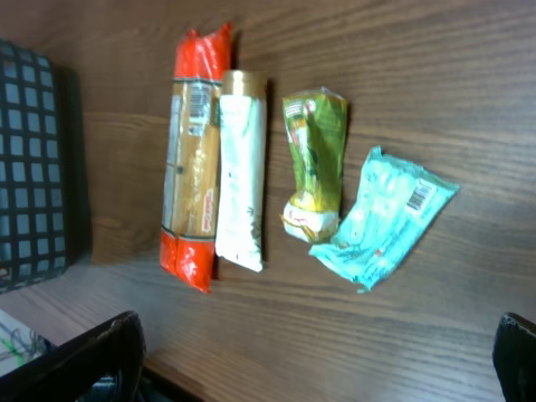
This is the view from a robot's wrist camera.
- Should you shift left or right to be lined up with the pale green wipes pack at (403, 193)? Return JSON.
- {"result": "right"}
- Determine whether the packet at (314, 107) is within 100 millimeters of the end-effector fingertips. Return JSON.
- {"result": false}
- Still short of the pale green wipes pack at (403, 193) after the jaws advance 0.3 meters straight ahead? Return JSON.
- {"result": false}
